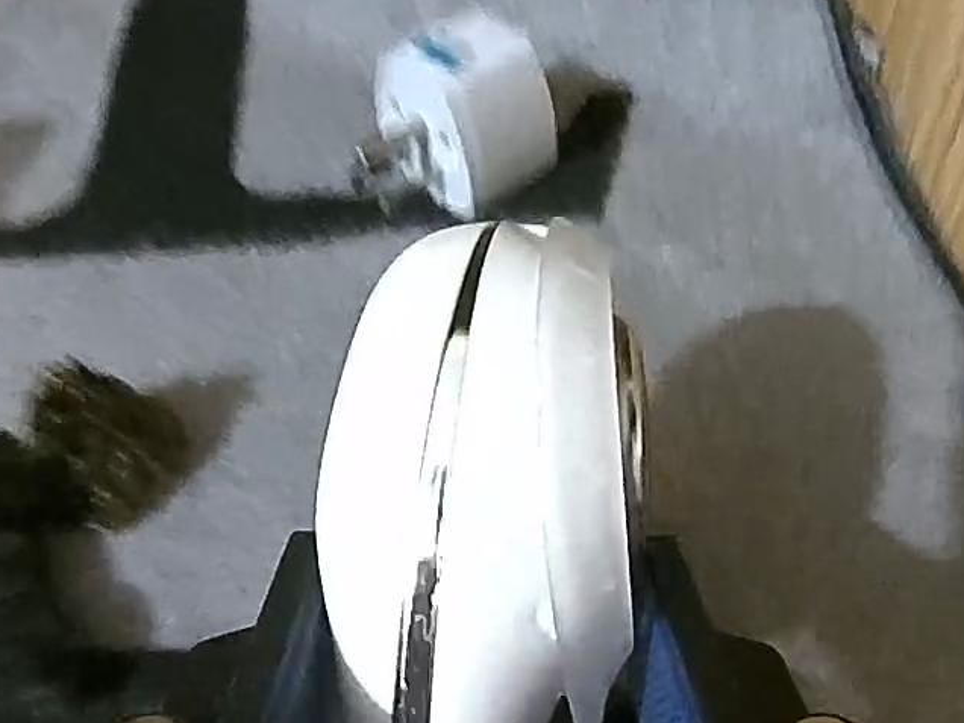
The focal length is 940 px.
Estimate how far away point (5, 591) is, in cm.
15.1
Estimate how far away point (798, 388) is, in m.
0.187
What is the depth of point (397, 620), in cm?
9.3
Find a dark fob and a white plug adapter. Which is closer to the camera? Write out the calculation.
Dark fob: at (109, 438), depth ≈ 16.4 cm
White plug adapter: at (472, 114), depth ≈ 20.4 cm
Comparison: 16.4 < 20.4
Closer to the camera: dark fob
